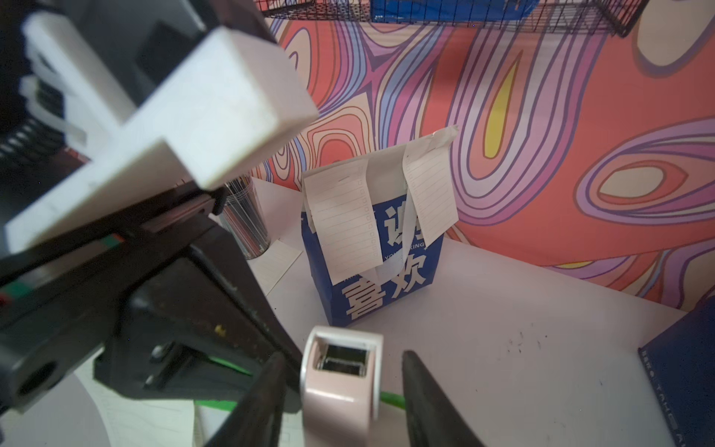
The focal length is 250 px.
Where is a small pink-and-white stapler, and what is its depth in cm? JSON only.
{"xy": [340, 390], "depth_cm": 9.6}
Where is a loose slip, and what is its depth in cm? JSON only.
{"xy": [280, 263], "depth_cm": 50.9}
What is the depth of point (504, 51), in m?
0.366
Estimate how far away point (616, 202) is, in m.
0.396
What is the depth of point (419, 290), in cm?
45.9
